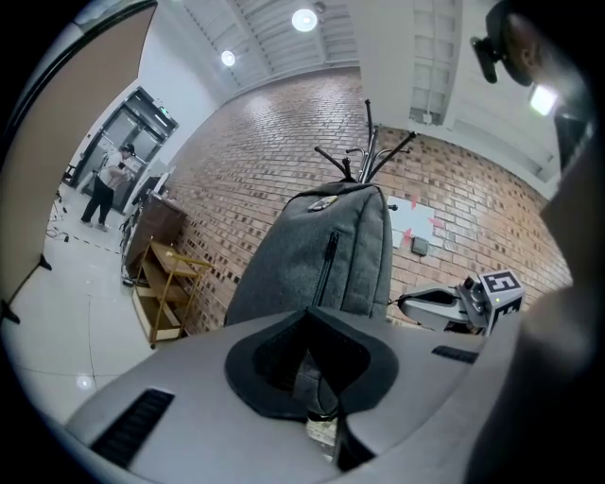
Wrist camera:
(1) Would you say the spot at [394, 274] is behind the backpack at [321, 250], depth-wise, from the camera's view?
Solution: yes
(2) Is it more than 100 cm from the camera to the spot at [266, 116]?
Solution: yes
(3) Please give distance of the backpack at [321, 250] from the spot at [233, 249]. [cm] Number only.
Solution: 96.6
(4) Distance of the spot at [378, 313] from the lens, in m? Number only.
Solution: 0.163
